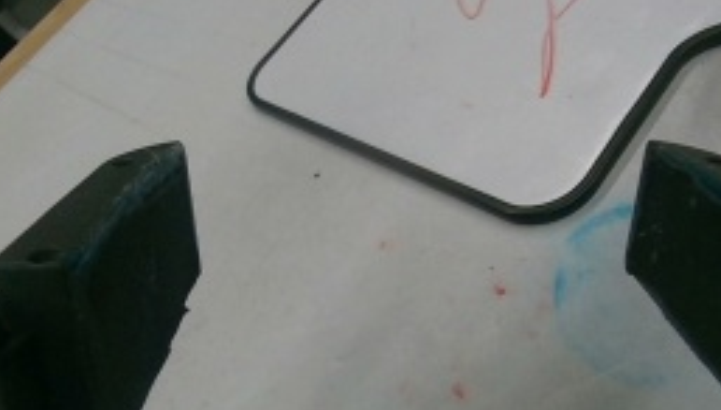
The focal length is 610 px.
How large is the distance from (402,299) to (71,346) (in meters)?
0.111

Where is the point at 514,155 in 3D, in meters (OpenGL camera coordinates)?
(0.046, 0.014, -0.179)

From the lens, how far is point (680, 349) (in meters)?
0.134

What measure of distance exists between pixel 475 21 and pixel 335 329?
0.401 ft

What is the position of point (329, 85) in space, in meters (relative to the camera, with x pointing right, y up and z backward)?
(-0.012, 0.046, -0.238)

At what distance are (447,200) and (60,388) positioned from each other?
0.130 m

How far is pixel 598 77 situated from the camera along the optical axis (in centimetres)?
18.2

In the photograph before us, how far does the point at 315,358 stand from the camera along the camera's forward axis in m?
0.176

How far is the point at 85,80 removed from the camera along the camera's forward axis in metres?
0.342

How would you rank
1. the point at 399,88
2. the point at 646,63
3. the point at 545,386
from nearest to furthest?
the point at 545,386
the point at 646,63
the point at 399,88

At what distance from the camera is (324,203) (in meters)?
0.209

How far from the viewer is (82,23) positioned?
389mm

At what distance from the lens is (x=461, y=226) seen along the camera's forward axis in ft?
0.587

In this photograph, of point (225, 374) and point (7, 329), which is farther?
point (225, 374)

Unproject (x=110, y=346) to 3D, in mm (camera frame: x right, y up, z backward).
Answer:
(-32, -18, -79)

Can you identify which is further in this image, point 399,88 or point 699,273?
point 399,88

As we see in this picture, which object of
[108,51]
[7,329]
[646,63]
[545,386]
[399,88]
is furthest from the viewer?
[108,51]

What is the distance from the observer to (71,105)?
13.08 inches

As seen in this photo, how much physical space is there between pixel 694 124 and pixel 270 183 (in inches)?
5.51

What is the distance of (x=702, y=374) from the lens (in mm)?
130

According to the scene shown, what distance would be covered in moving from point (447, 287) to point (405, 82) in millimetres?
84

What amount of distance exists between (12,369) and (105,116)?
26.2 centimetres

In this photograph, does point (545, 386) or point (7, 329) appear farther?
point (545, 386)
